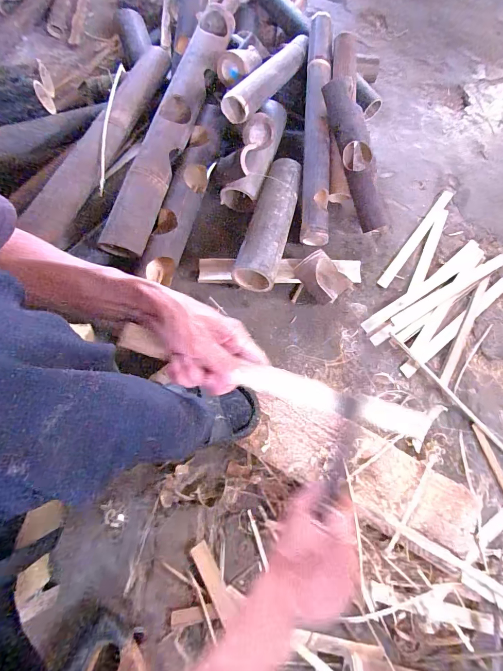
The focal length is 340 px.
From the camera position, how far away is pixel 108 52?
962 mm

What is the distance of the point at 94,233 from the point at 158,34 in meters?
0.716

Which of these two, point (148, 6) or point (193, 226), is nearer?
point (193, 226)

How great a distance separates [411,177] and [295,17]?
2.013ft

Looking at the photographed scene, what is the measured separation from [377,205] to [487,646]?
758 mm

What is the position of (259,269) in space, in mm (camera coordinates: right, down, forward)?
(19, -133, 625)

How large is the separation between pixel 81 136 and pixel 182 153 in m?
0.215

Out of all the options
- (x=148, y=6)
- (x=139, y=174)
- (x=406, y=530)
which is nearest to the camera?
(x=406, y=530)

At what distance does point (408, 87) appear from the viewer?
87.0cm

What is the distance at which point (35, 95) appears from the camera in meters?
0.748

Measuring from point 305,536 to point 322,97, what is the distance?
81.3cm

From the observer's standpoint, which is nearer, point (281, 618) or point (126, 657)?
point (281, 618)

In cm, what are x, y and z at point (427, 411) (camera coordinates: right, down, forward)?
(32.8, 12.7, 63.4)

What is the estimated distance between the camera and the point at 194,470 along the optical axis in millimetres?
630

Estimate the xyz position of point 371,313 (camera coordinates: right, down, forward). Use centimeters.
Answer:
(25.5, -5.7, 69.1)

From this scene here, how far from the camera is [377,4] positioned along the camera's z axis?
1.051 m

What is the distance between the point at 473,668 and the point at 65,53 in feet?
5.341

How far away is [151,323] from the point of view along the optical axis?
368 millimetres

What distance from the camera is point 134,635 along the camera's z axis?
57.5cm

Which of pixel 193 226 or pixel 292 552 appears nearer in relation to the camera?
pixel 292 552

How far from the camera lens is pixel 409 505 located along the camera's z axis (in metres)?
0.572

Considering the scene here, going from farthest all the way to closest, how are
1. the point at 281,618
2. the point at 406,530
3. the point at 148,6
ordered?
the point at 148,6 → the point at 406,530 → the point at 281,618

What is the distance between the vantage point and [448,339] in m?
0.671
